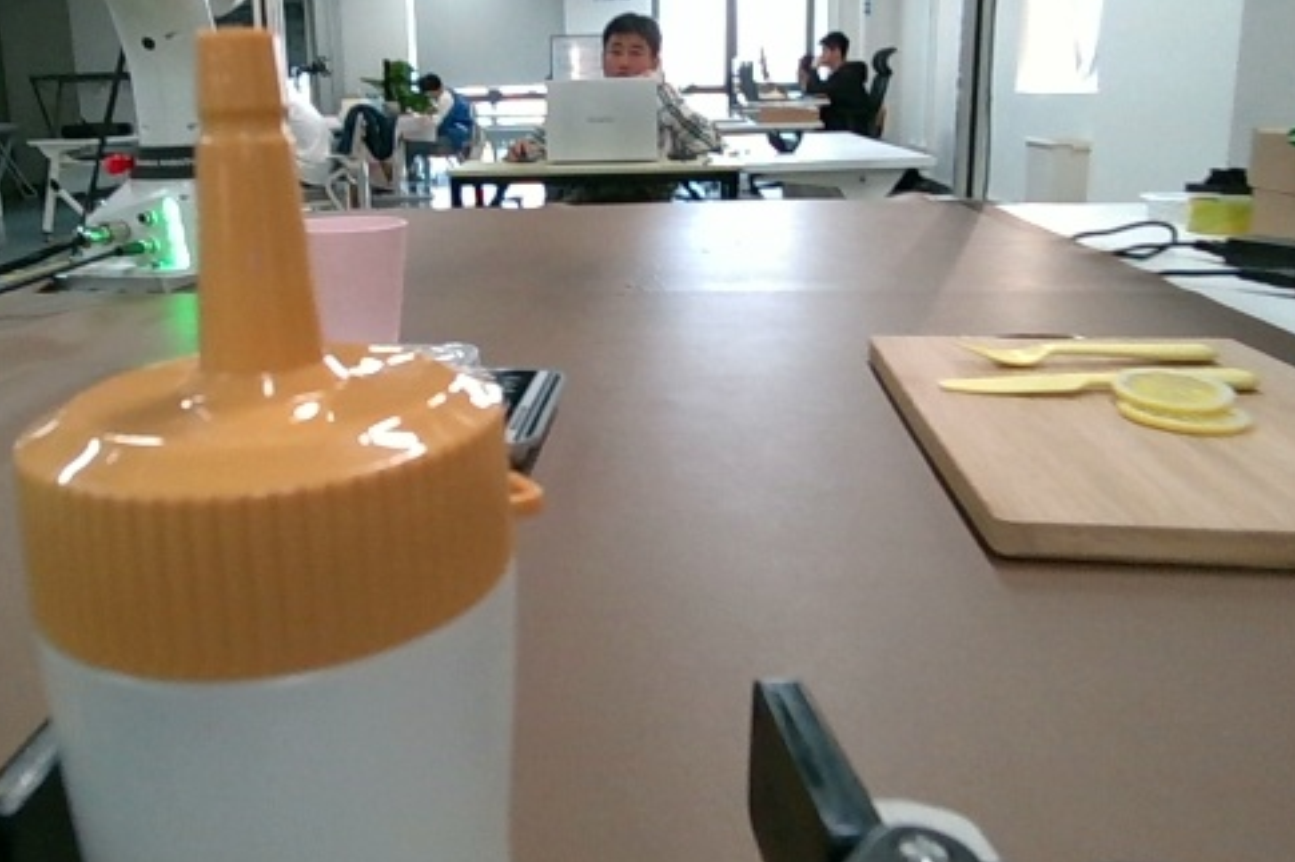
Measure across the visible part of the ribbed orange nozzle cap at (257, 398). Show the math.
Real size ≈ 6.7 cm
Edges: (229, 30), (278, 674)
Apparent size = √((278 − 229)² + (674 − 30)²) = 646 px
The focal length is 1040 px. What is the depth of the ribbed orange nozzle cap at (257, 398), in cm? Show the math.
Depth = focal length × real size / apparent size = 1040 × 6.7 / 646 = 10.8 cm
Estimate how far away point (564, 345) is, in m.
0.80
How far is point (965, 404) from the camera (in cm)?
56.6
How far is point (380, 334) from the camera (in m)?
0.59
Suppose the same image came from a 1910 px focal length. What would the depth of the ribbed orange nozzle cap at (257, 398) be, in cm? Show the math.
Depth = focal length × real size / apparent size = 1910 × 6.7 / 646 = 19.8 cm
